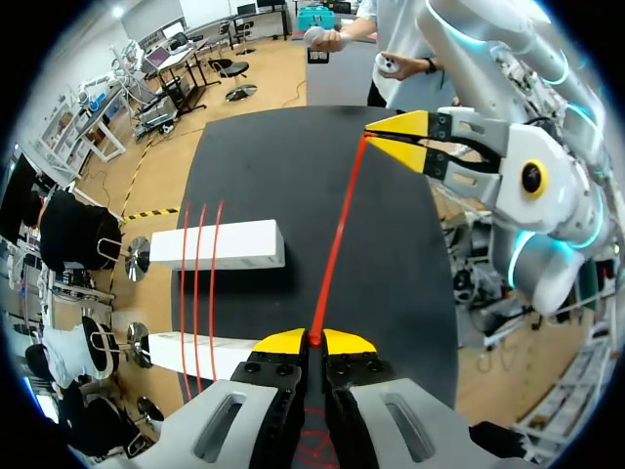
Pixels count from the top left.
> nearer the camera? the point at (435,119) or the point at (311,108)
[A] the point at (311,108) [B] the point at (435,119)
B
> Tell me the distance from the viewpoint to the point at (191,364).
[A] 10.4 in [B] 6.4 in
A
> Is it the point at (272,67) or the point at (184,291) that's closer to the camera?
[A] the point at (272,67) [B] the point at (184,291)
B
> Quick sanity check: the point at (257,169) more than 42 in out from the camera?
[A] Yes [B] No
B
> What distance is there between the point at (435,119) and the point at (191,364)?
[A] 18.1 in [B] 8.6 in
A
